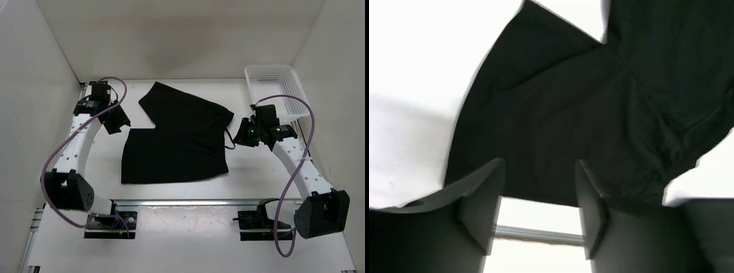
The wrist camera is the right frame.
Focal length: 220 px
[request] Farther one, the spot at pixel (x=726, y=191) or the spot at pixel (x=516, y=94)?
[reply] the spot at pixel (x=726, y=191)
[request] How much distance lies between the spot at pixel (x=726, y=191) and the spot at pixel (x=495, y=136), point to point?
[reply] 68.6 cm
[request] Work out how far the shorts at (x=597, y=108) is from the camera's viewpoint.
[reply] 36.4 cm
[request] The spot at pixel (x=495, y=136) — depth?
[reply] 33.3 cm
